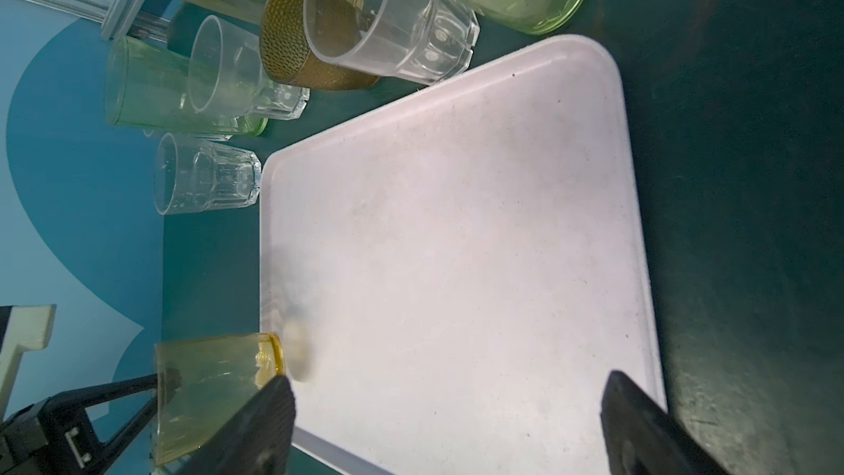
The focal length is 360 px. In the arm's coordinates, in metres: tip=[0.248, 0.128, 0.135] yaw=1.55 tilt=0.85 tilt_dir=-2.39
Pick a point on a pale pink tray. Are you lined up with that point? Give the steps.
Pale pink tray: pixel (452, 254)
Spot straight below the gripper: (588, 320)
Gap right in the image ≈ -0.089 m
Gap up in the image ≈ 0.029 m
Image right, in the arm's axes = (cos(yaw), sin(yaw)) = (cos(1.55), sin(1.55)) = (0.021, 1.000)
Image up, in the arm's axes = (-sin(yaw), cos(yaw)) = (-1.000, 0.021)
Move = gap right * image right + gap up * image up = -0.089 * (0.021, 1.000) + 0.029 * (-1.000, 0.021) = (-0.031, -0.088) m
Goal = tip + move = (0.248, 0.128) + (-0.031, -0.088) = (0.217, 0.040) m
Distance to move = sqrt((-0.031)^2 + (-0.088)^2) = 0.093 m
Lined up (within 0.02 m)? 0.093 >= 0.02, so no
